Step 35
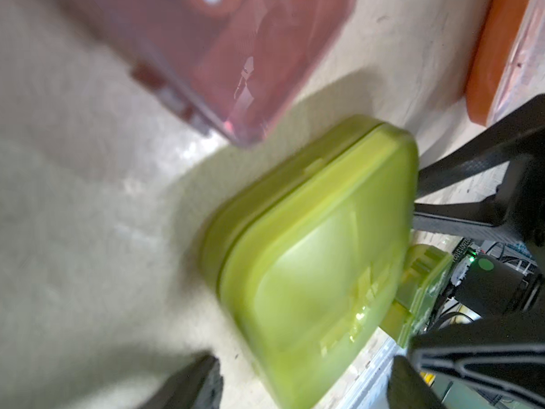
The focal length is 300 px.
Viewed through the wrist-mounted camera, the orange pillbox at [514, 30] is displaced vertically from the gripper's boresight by 9.0 cm up.
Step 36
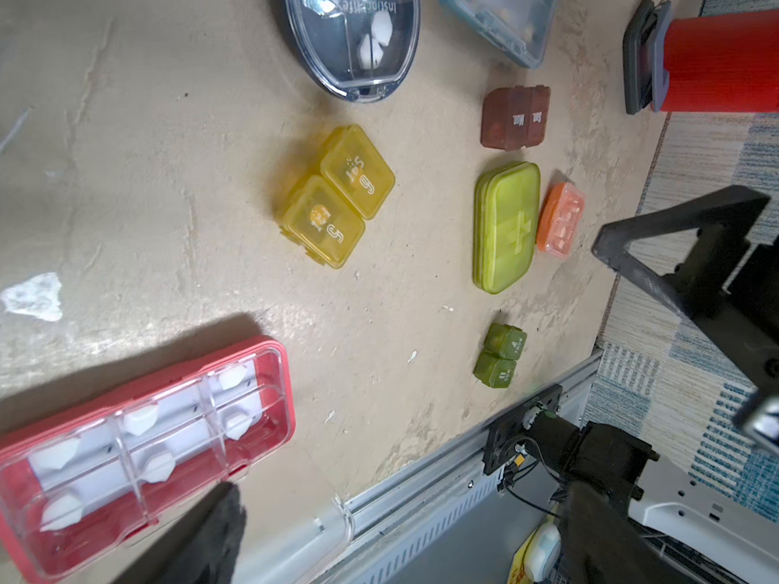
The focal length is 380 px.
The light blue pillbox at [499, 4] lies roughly 24.9 cm from the fingertips.
